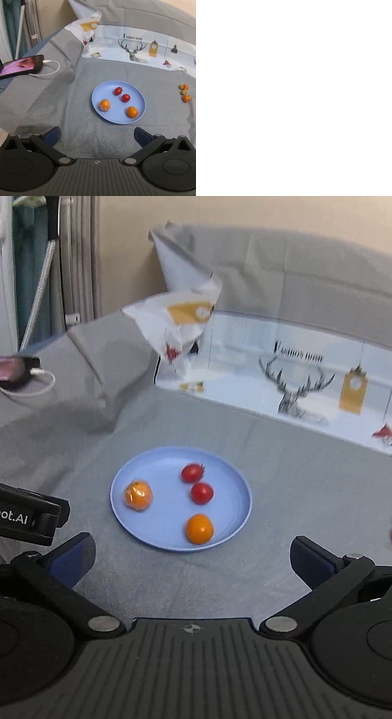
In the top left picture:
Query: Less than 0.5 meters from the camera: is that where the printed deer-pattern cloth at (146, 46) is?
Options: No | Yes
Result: No
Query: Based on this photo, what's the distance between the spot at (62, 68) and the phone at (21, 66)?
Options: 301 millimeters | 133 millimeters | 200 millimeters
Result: 133 millimeters
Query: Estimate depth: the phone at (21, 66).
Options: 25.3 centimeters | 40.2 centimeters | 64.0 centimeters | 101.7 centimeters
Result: 25.3 centimeters
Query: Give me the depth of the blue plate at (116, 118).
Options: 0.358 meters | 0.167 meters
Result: 0.358 meters
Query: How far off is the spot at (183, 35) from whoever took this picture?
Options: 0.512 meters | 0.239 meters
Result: 0.512 meters
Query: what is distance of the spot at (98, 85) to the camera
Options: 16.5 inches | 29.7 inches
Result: 16.5 inches
